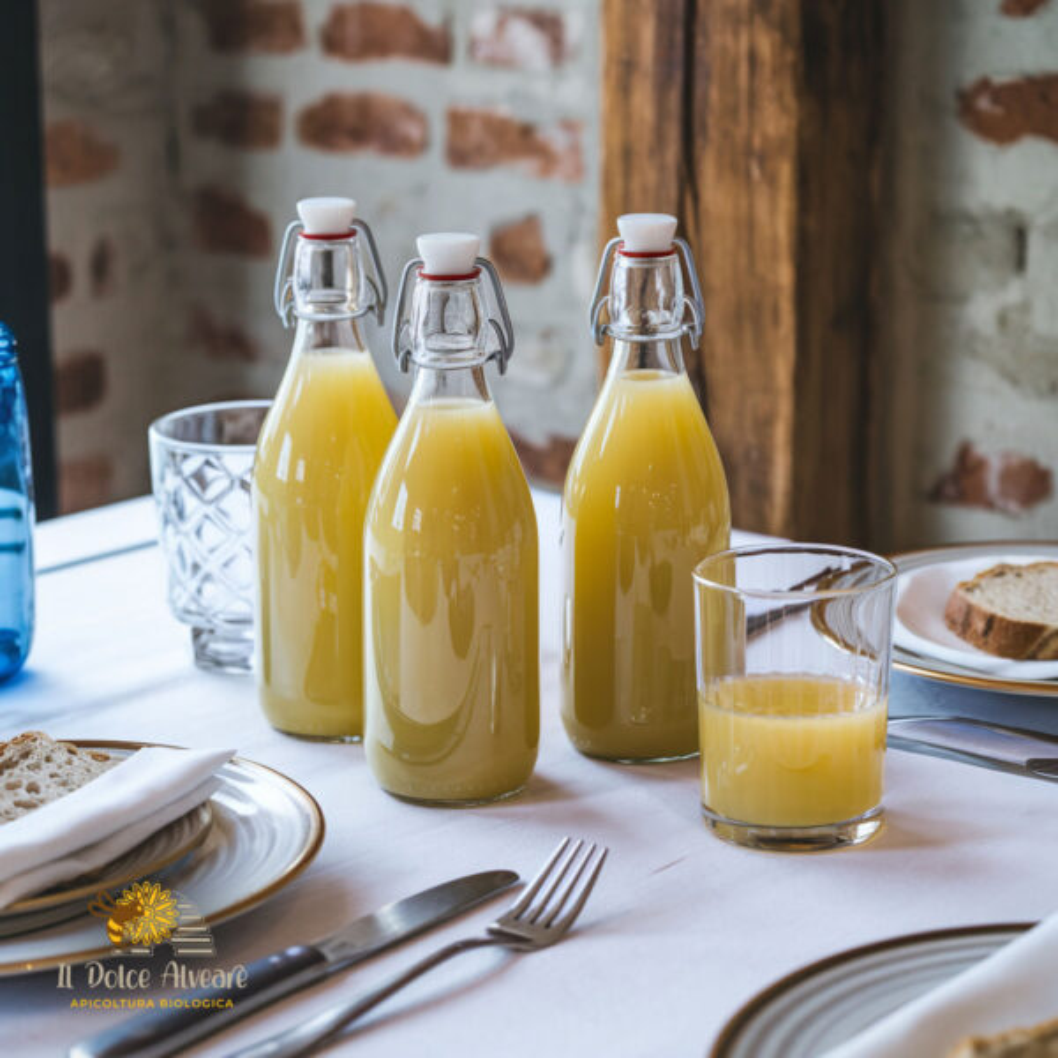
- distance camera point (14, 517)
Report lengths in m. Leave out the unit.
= 1.070
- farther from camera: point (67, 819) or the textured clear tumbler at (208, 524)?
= textured clear tumbler at (208, 524)
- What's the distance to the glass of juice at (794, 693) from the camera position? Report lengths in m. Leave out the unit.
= 0.898
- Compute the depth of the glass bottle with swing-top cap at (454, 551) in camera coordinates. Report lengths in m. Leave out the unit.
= 0.903
